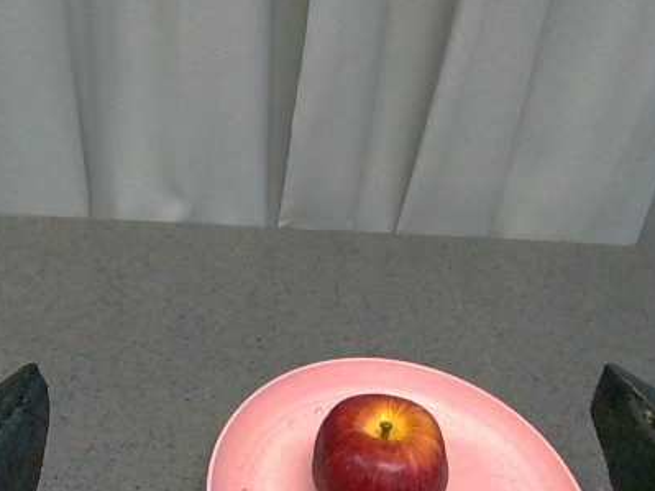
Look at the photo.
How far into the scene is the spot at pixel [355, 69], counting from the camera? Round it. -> about 0.61 m
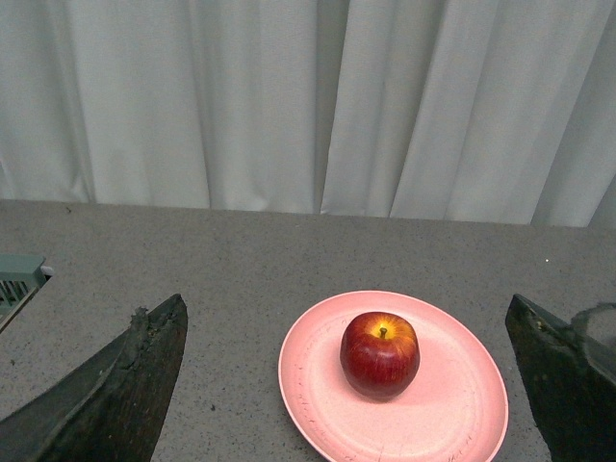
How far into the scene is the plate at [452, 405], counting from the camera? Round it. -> about 0.38 m
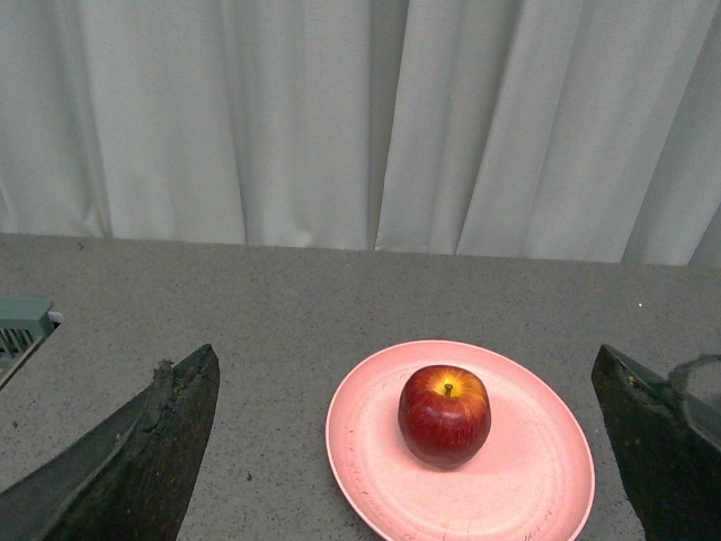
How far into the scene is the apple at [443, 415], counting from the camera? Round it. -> about 0.35 m
